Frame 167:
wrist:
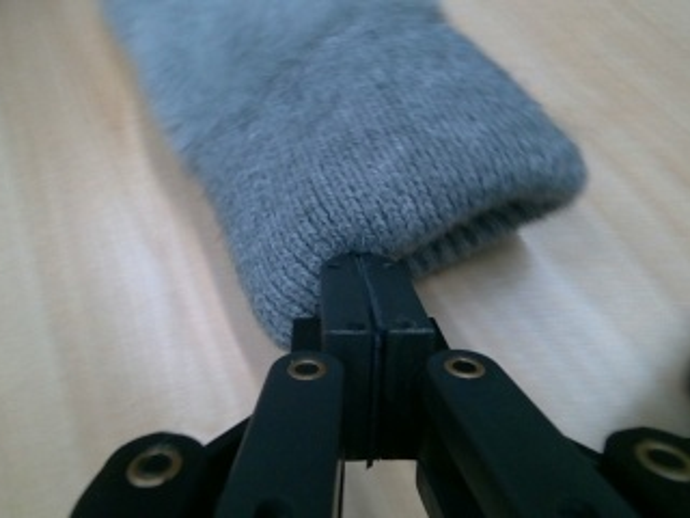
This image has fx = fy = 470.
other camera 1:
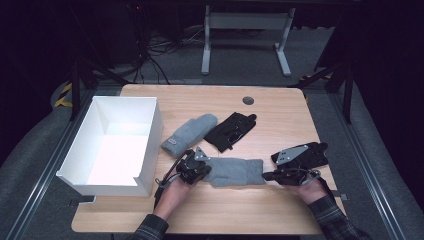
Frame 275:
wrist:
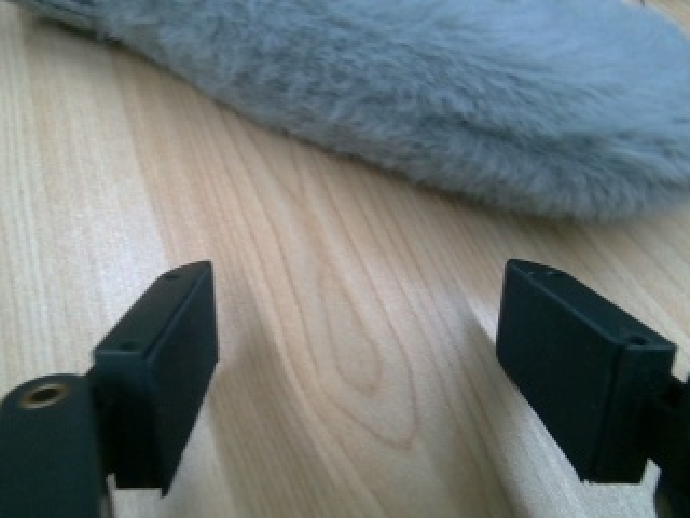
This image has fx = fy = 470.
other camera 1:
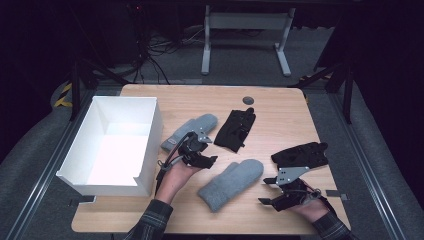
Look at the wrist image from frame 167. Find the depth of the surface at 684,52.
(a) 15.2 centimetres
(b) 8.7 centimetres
(a) 15.2 centimetres
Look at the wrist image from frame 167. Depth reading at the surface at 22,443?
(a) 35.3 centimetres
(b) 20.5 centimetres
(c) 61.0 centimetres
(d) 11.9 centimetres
(d) 11.9 centimetres
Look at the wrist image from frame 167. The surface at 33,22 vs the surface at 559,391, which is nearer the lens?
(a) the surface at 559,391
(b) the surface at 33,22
(a) the surface at 559,391
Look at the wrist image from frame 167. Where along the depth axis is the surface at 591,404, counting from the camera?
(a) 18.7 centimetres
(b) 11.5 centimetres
(b) 11.5 centimetres
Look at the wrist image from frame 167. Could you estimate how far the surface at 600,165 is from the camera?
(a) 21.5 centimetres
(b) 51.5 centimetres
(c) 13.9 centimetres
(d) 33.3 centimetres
(c) 13.9 centimetres
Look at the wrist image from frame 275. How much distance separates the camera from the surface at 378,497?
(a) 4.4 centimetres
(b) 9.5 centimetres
(b) 9.5 centimetres
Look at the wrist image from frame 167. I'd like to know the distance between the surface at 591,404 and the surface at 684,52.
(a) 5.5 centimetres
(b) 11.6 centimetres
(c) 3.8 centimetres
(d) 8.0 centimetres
(b) 11.6 centimetres
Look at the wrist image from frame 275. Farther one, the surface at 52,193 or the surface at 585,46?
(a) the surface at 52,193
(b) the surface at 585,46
(a) the surface at 52,193
